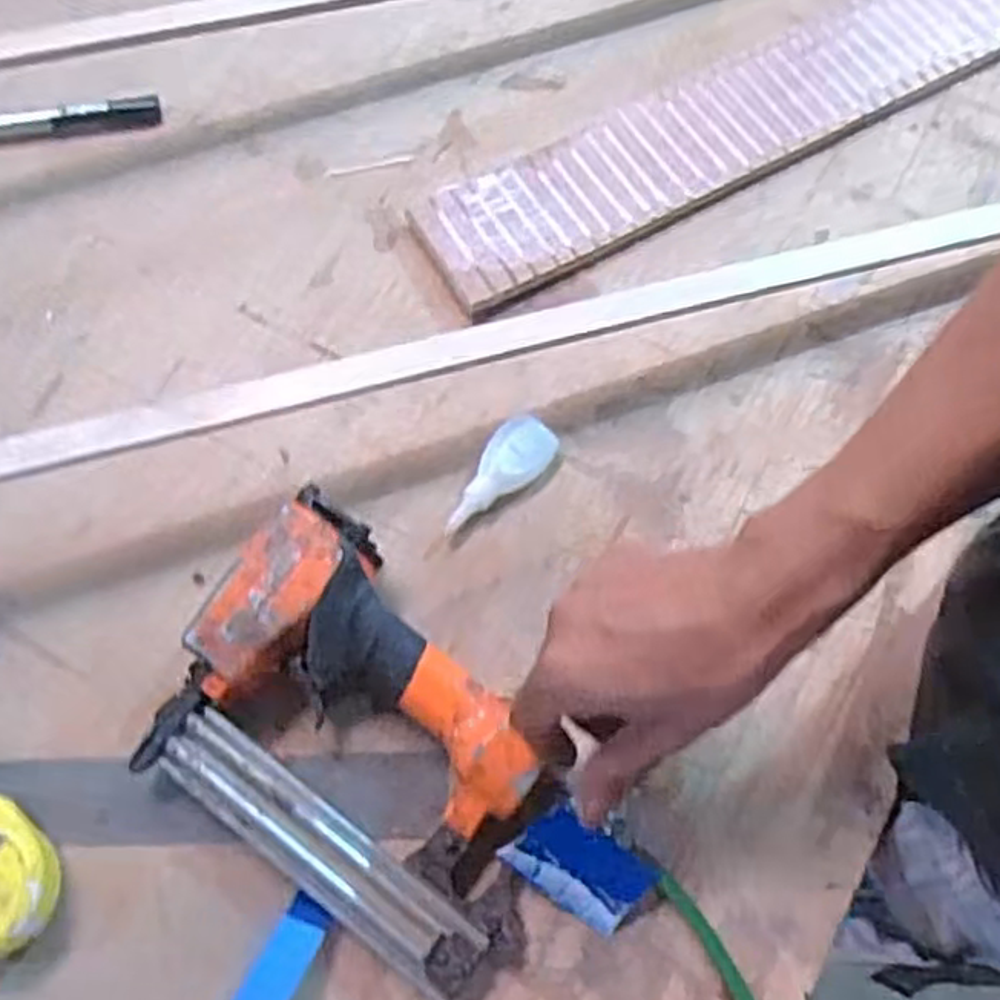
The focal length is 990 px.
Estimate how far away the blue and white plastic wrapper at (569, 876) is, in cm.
50.4
